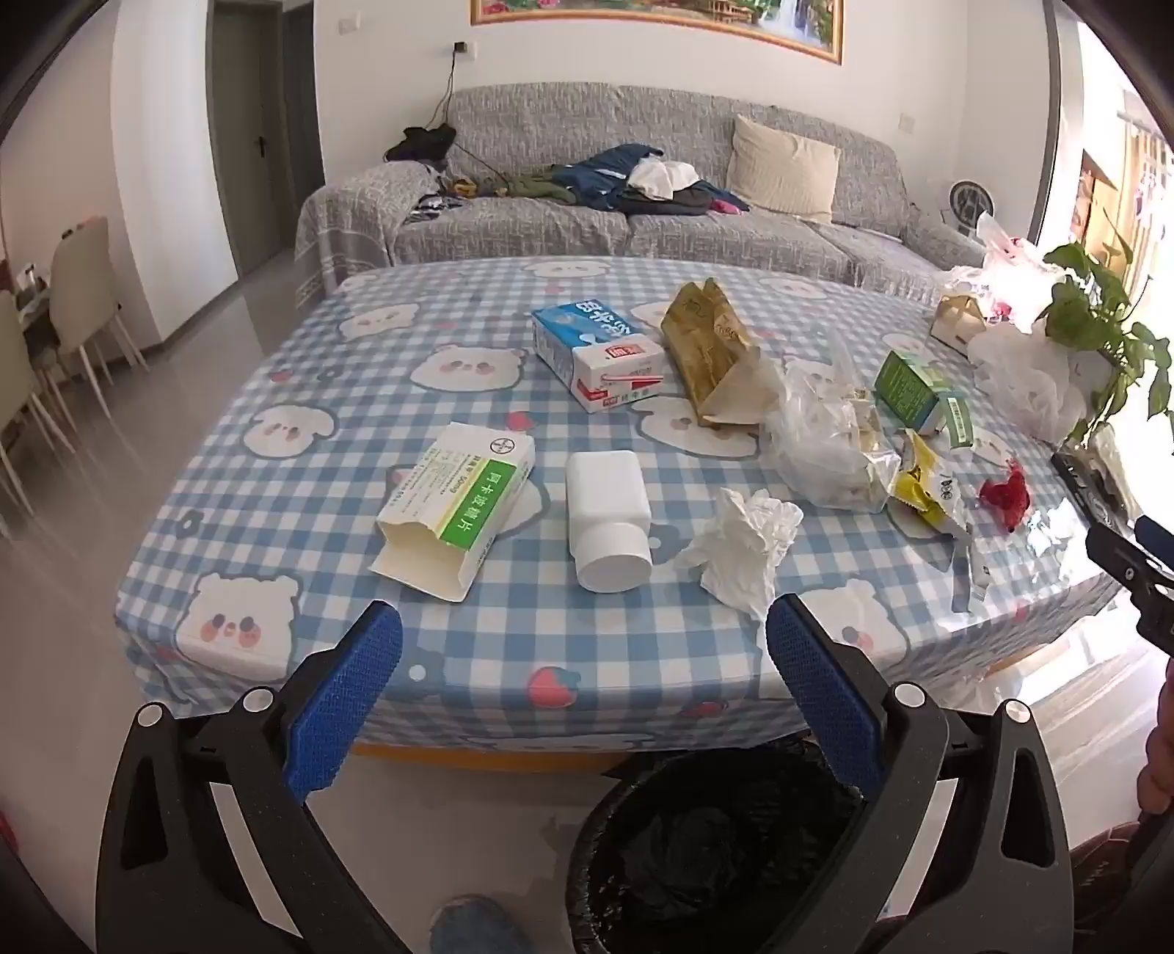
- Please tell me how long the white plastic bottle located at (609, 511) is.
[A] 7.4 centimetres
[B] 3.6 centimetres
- [A] 7.4 centimetres
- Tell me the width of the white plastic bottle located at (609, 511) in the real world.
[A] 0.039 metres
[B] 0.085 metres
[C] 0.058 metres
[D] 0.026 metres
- [A] 0.039 metres
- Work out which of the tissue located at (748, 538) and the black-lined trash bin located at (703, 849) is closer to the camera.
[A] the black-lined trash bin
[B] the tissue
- [B] the tissue
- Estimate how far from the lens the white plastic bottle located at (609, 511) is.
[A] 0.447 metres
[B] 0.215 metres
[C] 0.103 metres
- [B] 0.215 metres
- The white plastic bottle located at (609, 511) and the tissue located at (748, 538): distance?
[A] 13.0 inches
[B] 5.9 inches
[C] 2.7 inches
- [C] 2.7 inches
